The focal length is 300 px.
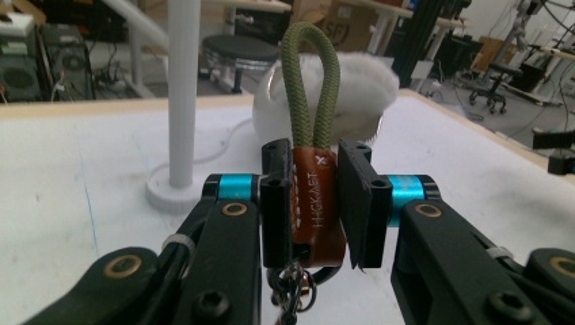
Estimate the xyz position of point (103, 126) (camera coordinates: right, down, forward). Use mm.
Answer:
(-213, -42, 339)

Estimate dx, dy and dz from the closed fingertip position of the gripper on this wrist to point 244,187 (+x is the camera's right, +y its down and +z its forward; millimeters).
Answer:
(-22, 0, -25)

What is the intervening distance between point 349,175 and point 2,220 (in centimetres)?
26.3

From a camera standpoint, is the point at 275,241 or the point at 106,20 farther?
the point at 106,20

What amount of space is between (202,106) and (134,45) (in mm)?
1522

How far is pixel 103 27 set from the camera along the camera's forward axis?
2.334 meters

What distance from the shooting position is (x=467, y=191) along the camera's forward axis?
40.2 cm

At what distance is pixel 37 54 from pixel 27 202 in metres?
1.342

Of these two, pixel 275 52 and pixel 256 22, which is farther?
pixel 256 22

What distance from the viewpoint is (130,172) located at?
0.286 metres

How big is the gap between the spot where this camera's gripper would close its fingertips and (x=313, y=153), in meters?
0.011

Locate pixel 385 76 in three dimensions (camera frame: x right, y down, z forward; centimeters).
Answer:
(8.9, -7.8, 26.7)

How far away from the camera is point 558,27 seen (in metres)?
3.711

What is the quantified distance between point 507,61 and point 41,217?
199.59 inches

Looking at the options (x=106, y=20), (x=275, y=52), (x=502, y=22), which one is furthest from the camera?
(x=502, y=22)

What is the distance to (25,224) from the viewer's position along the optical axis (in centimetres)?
21.7

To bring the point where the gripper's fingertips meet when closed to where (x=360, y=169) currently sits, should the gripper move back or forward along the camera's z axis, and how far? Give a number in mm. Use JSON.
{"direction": "back", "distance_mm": 24}

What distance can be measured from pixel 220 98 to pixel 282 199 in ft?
1.381

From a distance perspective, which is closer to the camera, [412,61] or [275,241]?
[275,241]

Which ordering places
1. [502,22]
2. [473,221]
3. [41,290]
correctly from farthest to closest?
[502,22]
[473,221]
[41,290]

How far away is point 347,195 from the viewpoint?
0.095 m

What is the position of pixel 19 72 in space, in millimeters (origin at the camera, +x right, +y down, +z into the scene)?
(-1036, -349, 1130)

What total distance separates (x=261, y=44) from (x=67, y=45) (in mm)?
884

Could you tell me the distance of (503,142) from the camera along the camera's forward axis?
0.606 metres

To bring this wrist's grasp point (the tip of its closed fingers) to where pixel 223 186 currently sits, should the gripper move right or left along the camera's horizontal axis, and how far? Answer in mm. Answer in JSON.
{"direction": "left", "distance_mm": 29}

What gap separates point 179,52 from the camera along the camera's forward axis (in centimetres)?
20.5

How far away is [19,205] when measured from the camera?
0.229m
